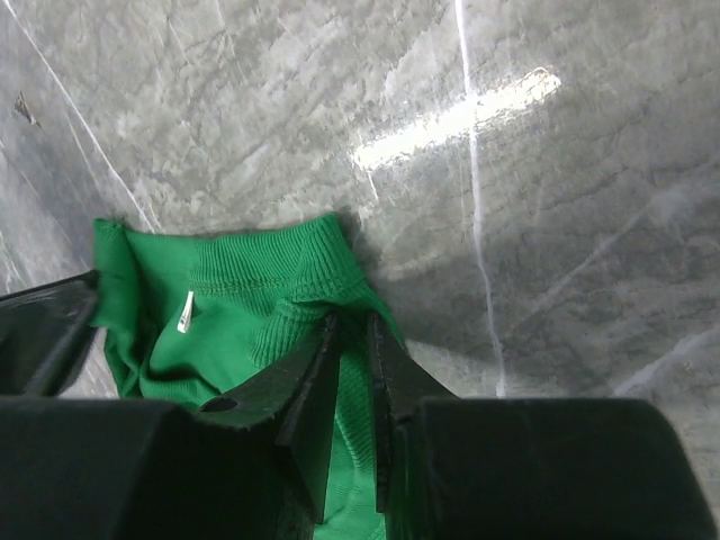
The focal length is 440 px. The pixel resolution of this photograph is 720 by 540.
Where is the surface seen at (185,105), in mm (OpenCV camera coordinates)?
(-67, -60, 161)

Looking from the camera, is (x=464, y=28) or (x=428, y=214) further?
(x=428, y=214)

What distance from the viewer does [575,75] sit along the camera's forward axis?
91 millimetres

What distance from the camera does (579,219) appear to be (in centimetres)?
10.2

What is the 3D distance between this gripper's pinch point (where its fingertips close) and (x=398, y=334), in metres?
0.02

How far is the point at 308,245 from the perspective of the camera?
0.15 m

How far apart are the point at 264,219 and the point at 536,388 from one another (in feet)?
0.35

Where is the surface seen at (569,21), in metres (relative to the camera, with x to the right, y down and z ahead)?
(0.040, -0.049, 0.087)

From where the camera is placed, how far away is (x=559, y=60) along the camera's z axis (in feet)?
0.30

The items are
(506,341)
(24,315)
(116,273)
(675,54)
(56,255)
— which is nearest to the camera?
(675,54)

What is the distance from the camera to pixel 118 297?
21.8cm

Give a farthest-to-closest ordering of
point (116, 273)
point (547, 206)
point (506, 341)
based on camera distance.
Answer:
point (116, 273), point (506, 341), point (547, 206)

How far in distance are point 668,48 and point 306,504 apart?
109mm

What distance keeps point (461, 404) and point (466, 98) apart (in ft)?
0.29

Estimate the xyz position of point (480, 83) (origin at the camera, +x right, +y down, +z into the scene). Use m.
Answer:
(0.026, -0.043, 0.102)

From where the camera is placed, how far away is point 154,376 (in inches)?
9.55

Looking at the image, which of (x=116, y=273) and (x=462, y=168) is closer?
(x=462, y=168)

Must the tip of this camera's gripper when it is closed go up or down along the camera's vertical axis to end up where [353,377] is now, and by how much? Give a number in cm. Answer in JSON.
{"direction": "down", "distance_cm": 1.9}

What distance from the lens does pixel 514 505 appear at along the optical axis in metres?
0.03

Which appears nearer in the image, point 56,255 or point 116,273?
point 116,273

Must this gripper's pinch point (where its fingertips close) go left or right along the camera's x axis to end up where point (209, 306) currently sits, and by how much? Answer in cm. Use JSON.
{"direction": "left", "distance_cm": 6.1}

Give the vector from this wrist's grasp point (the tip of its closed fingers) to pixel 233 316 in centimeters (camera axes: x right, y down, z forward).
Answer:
(-5.1, 0.2, 3.4)

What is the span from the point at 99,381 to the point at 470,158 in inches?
14.75

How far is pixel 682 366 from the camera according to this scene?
0.10 m

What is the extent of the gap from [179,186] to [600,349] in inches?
6.51

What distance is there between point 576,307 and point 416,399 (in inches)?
2.29

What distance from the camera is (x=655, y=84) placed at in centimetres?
8.4
